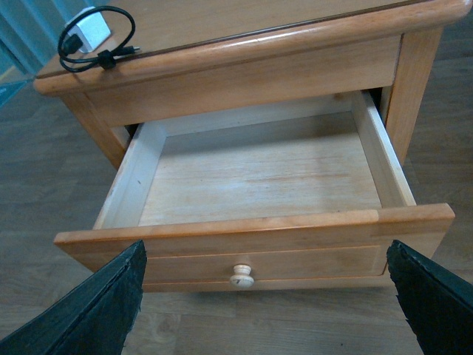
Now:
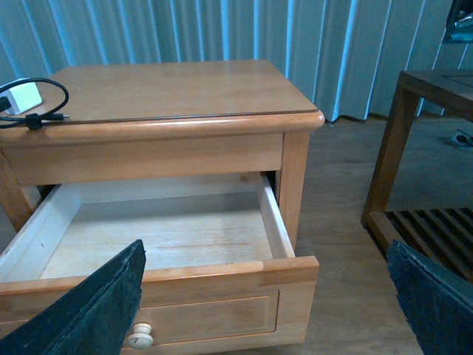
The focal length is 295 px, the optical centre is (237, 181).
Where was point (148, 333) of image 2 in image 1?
[249, 274]
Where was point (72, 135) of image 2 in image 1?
[146, 70]
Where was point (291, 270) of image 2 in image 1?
[415, 221]
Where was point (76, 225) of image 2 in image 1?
[165, 159]
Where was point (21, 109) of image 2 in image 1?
[92, 46]
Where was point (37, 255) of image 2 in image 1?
[136, 192]
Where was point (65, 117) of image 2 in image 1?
[136, 49]
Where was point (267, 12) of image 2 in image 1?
out of view
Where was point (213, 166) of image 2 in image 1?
[306, 88]
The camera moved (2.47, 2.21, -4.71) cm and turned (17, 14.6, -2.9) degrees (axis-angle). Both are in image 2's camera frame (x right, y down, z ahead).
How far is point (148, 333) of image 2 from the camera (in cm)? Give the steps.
In image 1: (249, 274)
Lens distortion: small
Corrected for the turn = (249, 274) rotated by (-17, -14.6, 2.9) degrees = (160, 387)
Parallax in y = 387 − 333 = 54 px
Pixels from centre = 387 − 181 = 206 px
Depth = (focal length × move down − pixels from centre × move ahead) ÷ parallax = (295 × 2.21 − 206 × (-4.71)) ÷ 54 = (651.95 − (-970.26)) ÷ 54 = 1622.21 ÷ 54 = 30.0 cm
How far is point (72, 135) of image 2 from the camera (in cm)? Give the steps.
In image 1: (146, 70)
Lens distortion: small
Corrected for the turn = (146, 70) rotated by (-17, -14.6, 2.9) degrees = (68, 149)
Parallax in y = 149 − 135 = 14 px
Pixels from centre = 149 − 181 = -32 px
Depth = (focal length × move down − pixels from centre × move ahead) ÷ parallax = (295 × 2.21 − (-32) × (-4.71)) ÷ 14 = (651.95 − 150.72) ÷ 14 = 501.23 ÷ 14 = 35.8 cm
